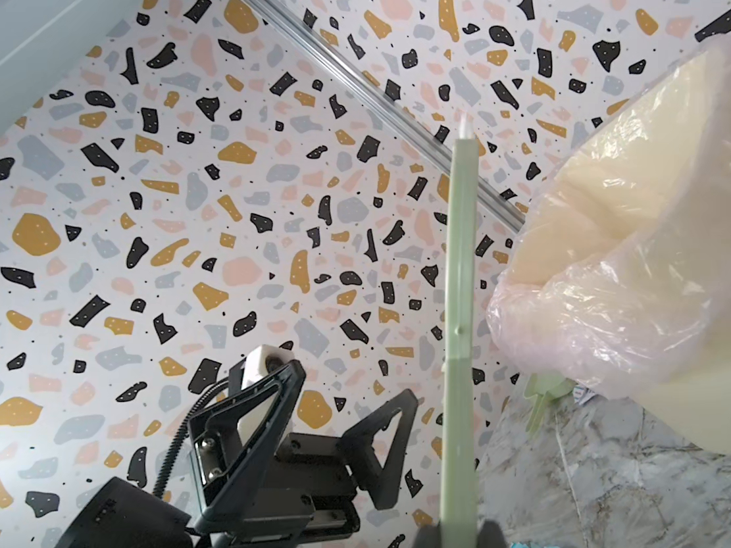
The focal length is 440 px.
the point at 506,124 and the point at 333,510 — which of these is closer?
the point at 333,510

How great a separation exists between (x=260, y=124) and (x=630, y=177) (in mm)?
703

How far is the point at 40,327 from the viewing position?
80.2cm

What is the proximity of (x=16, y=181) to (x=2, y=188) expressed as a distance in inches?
0.83

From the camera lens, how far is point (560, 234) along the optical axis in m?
0.416

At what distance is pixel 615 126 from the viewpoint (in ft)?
1.267

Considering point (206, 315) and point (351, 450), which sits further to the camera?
point (206, 315)

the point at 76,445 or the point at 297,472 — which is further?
the point at 76,445

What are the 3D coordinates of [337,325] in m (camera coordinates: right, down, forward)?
(-0.045, 0.093, 0.865)

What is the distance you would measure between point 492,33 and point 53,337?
0.809m

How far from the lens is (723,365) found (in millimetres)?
254

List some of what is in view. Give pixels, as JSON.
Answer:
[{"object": "handle", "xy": [460, 312]}]

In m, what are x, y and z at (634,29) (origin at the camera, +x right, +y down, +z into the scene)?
(0.349, -0.299, 0.528)

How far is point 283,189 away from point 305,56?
0.262 meters

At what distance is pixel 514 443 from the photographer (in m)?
0.712

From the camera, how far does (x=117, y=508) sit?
0.319 meters

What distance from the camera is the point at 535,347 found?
330 millimetres

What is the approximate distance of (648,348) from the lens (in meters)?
0.229
